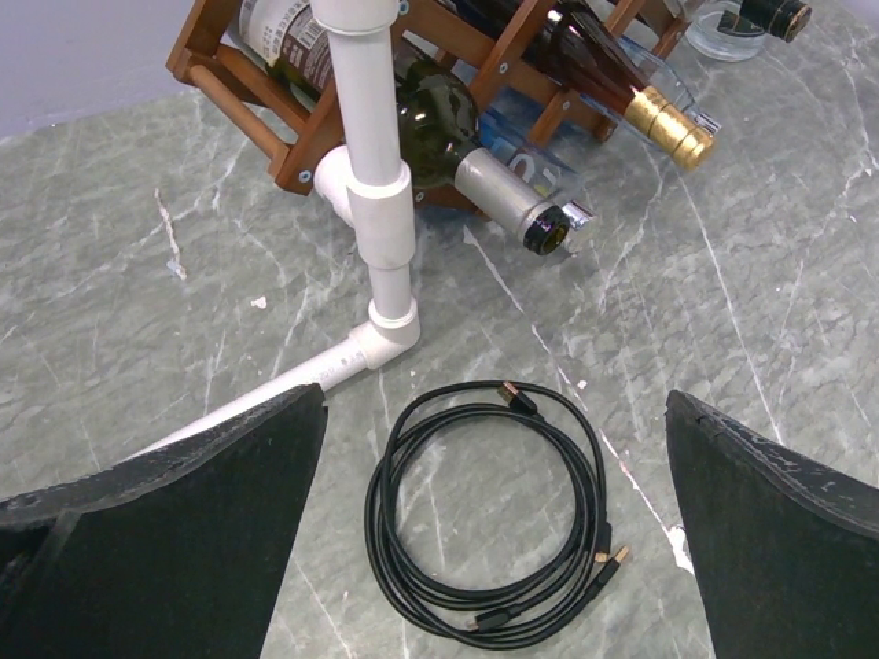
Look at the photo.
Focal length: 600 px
1. how far in front of the tool tip is the gold cap at pixel (654, 117), along the approach
In cm, please.
approximately 30.0 centimeters
2. how far in front of the tool tip is the wine rack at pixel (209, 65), along the approach
In cm, please.
approximately 27.5 centimeters
3. Could you tell me how far to the left or right the gold cap at pixel (654, 117) is from the fingers? In cm, please.
9.9 centimeters right
4. Is the wine rack sitting left or right of the fingertips?
left
